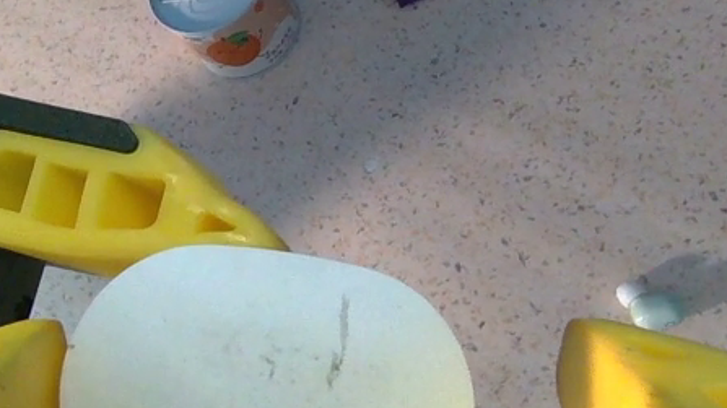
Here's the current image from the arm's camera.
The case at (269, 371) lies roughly 0.7 centimetres from the fingertips.
